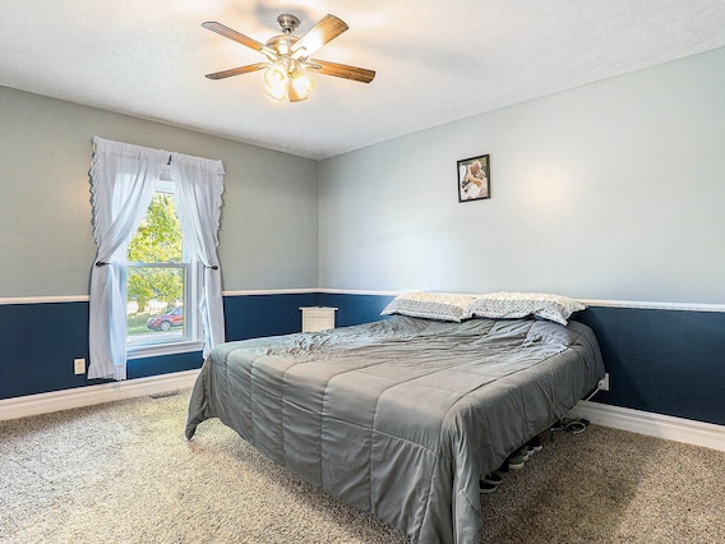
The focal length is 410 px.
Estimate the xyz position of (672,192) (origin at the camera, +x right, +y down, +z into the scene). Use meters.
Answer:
(2.03, -0.52, 2.74)

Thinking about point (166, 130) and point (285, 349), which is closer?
point (285, 349)

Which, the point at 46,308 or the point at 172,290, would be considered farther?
the point at 172,290

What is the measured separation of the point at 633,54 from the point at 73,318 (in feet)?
14.7

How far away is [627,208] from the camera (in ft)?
9.54

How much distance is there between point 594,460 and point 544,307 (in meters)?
0.96

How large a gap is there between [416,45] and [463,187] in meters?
1.47

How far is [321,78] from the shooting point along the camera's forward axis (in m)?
2.92

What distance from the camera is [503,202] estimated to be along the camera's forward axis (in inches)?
138

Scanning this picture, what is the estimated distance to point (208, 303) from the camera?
3952mm

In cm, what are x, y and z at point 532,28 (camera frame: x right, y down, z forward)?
(98, -140, 238)

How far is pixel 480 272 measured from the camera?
363 cm

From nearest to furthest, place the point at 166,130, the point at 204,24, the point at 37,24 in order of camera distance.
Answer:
the point at 204,24 < the point at 37,24 < the point at 166,130

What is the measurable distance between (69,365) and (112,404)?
18.0 inches

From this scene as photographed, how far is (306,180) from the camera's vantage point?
495 centimetres

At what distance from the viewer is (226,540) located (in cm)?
163

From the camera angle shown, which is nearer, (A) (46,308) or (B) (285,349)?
(B) (285,349)

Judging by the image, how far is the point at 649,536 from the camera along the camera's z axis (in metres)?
1.70

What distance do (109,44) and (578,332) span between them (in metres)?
3.48

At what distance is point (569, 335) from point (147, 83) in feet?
11.2

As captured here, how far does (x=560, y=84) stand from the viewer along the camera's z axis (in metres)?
3.09

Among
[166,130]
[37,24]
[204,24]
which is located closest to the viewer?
[204,24]

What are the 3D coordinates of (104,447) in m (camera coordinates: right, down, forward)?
(-1.60, 1.09, 2.48)
